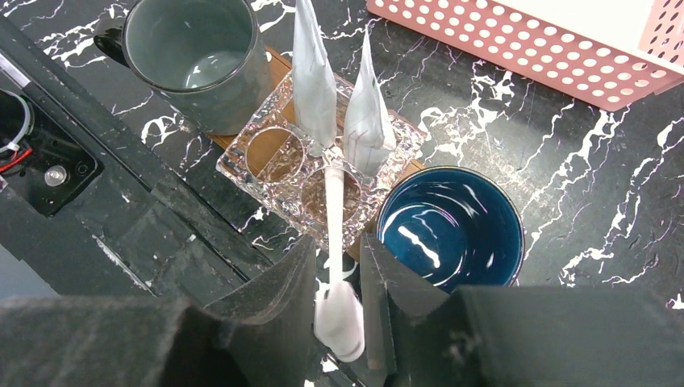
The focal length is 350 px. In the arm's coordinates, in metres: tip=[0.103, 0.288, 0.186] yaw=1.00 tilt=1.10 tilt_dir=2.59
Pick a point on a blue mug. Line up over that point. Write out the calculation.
Blue mug: at (449, 225)
Spot straight below the gripper: (339, 259)
Gap right in the image ≈ 0.091 m
Gap up in the image ≈ 0.024 m
Image right, in the arm's axes = (cos(yaw), sin(yaw)) = (cos(1.00), sin(1.00)) = (0.540, 0.841)
Image up, in the arm's axes = (-sin(yaw), cos(yaw)) = (-0.841, 0.540)
Move = gap right × image right + gap up × image up = 0.091 × (0.540, 0.841) + 0.024 × (-0.841, 0.540) = (0.029, 0.089) m
New position = tip + move = (0.103, 0.288) + (0.029, 0.089) = (0.132, 0.377) m
Distance to move = √(0.029² + 0.089²) = 0.094 m
Already lined up (within 0.02 m)? 0.094 ≥ 0.02, so no
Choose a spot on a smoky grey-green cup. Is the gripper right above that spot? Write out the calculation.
Smoky grey-green cup: at (186, 42)
Spot straight below the gripper: (339, 259)
Gap right in the image ≈ -0.120 m
Gap up in the image ≈ 0.172 m
Image right, in the arm's axes = (cos(yaw), sin(yaw)) = (cos(1.00), sin(1.00)) = (0.540, 0.841)
Image up, in the arm's axes = (-sin(yaw), cos(yaw)) = (-0.841, 0.540)
Move = gap right × image right + gap up × image up = -0.120 × (0.540, 0.841) + 0.172 × (-0.841, 0.540) = (-0.209, -0.008) m
New position = tip + move = (0.103, 0.288) + (-0.209, -0.008) = (-0.106, 0.280) m
Distance to move = √((-0.209)² + (-0.008)²) = 0.209 m
Lined up (within 0.02 m)? 0.209 ≥ 0.02, so no
